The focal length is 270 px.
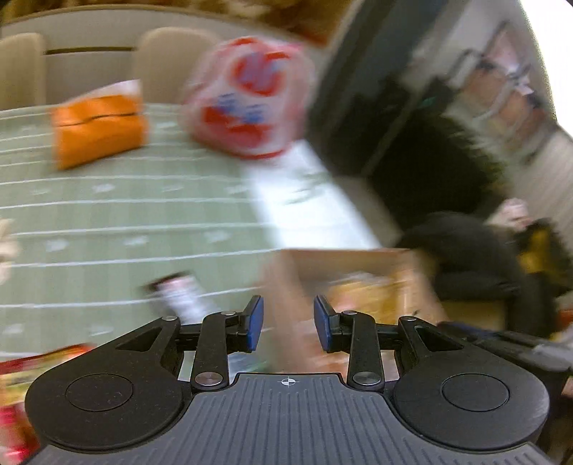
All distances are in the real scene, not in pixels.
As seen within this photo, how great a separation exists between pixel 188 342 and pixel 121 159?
370 mm

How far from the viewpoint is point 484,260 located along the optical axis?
0.504 m

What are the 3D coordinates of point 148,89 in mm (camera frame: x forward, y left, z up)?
(839, 553, 584)

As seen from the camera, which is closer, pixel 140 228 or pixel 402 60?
pixel 140 228

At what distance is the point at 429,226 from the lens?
2.013 feet

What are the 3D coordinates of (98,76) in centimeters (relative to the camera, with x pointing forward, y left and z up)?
(78.9, 82.5, 70.0)

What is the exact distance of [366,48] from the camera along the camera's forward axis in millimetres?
2349

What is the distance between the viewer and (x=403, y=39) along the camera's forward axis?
1910 millimetres

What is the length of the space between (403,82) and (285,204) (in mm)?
2137

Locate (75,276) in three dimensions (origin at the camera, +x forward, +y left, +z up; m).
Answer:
(0.209, 0.218, -0.041)

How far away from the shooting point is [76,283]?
0.205 metres

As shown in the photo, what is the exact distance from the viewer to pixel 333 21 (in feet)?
3.336

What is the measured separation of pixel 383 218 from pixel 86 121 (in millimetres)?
2179

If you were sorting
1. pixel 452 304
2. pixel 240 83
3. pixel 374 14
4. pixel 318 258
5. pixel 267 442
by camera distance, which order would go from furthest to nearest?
pixel 374 14 > pixel 452 304 > pixel 240 83 > pixel 318 258 > pixel 267 442

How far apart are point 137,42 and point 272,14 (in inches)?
28.39

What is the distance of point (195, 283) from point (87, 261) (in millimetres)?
125

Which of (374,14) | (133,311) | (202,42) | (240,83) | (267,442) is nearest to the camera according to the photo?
(267,442)

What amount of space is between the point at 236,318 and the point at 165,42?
111.7 cm

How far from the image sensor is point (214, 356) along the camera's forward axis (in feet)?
0.230

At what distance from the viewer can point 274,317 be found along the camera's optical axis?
9.63 inches

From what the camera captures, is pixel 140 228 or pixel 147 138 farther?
pixel 147 138

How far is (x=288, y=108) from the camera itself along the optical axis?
1.339 ft

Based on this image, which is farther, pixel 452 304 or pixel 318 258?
pixel 452 304
